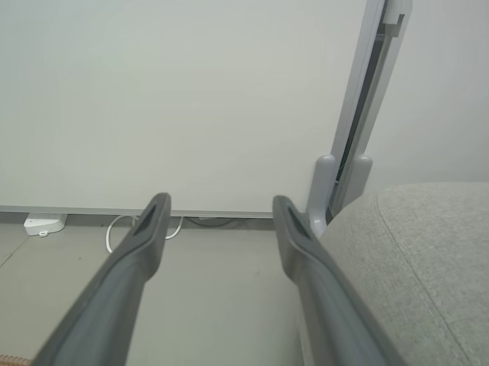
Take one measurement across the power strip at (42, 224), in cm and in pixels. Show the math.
Real size ≈ 10.3 cm
Opposite edges: (23, 224), (64, 225)
Size in pixels = sqrt((64 - 23)^2 + (225 - 224)^2) = 41 px
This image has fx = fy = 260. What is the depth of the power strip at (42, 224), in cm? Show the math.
Distance = focal length * real size / size in pixels = 260 * 10.3 / 41 = 65.3 cm
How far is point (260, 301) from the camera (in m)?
0.539
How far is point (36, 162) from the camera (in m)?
0.590
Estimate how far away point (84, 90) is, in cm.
49.6
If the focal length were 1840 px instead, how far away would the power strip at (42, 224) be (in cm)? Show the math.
Distance = focal length * real size / size in pixels = 1840 * 10.3 / 41 = 462.2 cm
